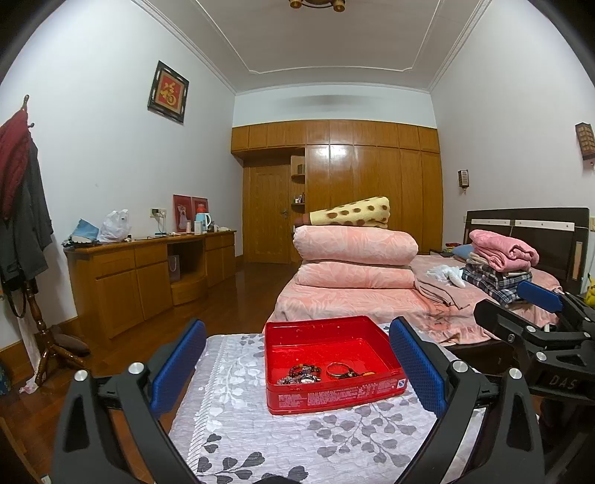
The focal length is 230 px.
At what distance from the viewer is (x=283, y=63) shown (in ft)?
8.56

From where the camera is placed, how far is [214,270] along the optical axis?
2.47m

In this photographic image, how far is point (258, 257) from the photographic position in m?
4.24

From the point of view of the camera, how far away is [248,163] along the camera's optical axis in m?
4.09

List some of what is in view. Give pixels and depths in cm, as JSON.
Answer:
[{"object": "beads", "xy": [302, 374], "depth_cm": 37.8}, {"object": "leaf-patterned cloth", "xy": [230, 420], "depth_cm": 27.1}, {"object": "red tin", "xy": [330, 363], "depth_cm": 43.6}]

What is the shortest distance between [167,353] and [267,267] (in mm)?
3713

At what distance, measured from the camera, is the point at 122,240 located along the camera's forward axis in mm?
1298

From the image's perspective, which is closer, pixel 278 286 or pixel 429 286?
pixel 429 286

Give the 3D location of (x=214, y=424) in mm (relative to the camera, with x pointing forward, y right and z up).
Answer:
(256, -126, -256)

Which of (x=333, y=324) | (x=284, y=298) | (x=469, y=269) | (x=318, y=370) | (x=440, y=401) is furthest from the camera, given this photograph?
(x=469, y=269)

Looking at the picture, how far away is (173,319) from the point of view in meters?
1.60

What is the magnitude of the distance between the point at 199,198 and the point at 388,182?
2.80m

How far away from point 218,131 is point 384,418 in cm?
385.0

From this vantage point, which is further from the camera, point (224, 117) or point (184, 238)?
point (224, 117)

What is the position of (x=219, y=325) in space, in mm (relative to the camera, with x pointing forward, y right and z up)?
(1593, -583, -542)

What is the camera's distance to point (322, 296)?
3.439 feet

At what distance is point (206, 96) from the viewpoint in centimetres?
259.9

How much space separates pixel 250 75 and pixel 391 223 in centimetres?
337.6
